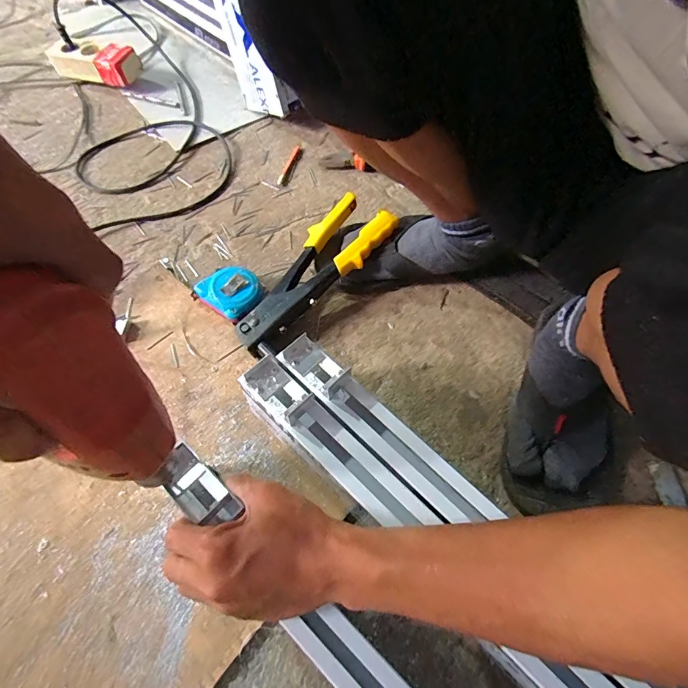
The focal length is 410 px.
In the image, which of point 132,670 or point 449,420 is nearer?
point 132,670

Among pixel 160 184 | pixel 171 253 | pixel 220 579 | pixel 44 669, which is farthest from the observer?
pixel 160 184

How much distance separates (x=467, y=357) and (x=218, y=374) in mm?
299

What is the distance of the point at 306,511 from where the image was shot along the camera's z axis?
28.9cm

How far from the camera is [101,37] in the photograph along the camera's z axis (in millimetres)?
784

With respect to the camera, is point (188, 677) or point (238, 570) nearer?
point (238, 570)

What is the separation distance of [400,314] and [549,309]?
18.6 centimetres

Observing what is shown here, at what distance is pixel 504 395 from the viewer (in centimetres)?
48.4

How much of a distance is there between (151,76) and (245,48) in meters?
0.239

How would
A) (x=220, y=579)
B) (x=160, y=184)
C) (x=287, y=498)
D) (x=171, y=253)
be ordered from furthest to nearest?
(x=160, y=184)
(x=171, y=253)
(x=287, y=498)
(x=220, y=579)

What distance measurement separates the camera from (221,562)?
25.8cm

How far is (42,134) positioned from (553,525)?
873 mm

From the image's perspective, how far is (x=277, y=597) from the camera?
26.9cm

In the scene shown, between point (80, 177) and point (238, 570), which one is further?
point (80, 177)

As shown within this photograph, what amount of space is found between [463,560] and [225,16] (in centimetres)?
76.8

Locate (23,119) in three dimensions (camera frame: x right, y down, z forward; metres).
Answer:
(-0.535, -0.375, 0.688)

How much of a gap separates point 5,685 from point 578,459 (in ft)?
1.771

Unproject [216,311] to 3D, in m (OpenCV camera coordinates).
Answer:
(-0.158, -0.040, 0.511)

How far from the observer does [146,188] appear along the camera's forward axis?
24.58 inches

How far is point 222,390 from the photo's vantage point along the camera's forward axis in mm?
467

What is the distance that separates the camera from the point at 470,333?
52.5cm

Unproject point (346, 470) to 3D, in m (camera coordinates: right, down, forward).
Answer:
(0.002, 0.102, 0.332)

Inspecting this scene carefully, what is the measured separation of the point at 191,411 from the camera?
0.455m
